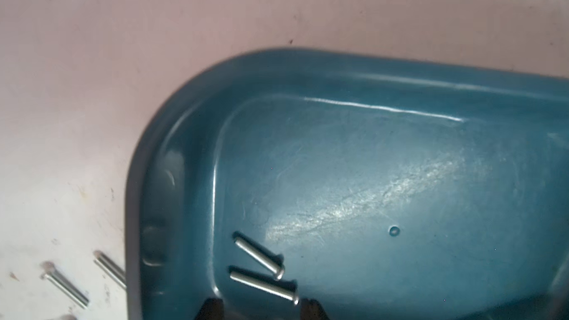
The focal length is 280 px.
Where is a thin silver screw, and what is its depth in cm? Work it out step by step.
Position in the image: (51, 275)
Opposite edges: (45, 269), (88, 301)
Size in pixels = sqrt((88 - 45)**2 + (301 - 269)**2) = 54 px
Physical size ~ 3.3 cm
Depth = focal length * physical size / size in pixels = 280 * 3.3 / 54 = 17.1 cm
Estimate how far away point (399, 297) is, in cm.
17.4
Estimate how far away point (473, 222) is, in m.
0.16
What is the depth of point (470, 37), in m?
0.13
